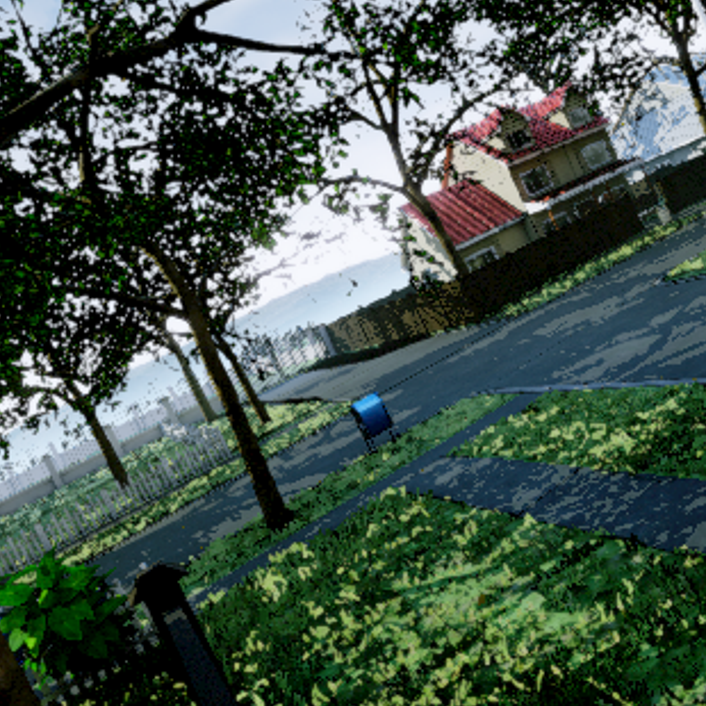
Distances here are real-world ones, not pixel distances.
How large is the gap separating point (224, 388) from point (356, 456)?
4.67 metres

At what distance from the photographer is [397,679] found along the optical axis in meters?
7.55

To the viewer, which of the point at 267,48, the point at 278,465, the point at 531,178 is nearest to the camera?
the point at 267,48

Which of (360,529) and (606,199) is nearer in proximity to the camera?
(360,529)

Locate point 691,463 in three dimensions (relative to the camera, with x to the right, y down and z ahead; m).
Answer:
(4.20, 1.39, 8.66)

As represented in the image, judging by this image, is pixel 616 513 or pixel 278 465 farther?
pixel 278 465

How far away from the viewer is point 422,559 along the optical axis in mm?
10114

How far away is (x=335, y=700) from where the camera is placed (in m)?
7.76

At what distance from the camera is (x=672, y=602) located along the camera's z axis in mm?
6085

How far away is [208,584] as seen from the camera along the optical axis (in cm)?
1443

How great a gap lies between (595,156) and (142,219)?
36.7 meters

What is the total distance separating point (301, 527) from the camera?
49.2 ft

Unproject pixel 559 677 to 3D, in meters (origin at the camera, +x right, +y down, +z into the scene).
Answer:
(1.74, 2.67, 6.19)

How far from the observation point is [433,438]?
54.5 ft

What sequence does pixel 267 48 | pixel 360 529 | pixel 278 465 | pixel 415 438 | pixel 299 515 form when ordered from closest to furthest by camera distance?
pixel 267 48, pixel 360 529, pixel 299 515, pixel 415 438, pixel 278 465

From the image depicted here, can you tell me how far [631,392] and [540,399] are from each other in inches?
109

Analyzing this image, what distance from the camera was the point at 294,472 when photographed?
20.6m

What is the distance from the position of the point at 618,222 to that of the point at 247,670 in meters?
31.7

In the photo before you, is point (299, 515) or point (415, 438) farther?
point (415, 438)

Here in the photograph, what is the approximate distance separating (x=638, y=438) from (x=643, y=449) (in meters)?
0.53

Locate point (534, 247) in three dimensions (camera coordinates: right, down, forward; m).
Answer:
(8.71, -5.09, 33.79)

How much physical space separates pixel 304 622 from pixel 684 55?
1333 inches

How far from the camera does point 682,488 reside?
8.16 metres
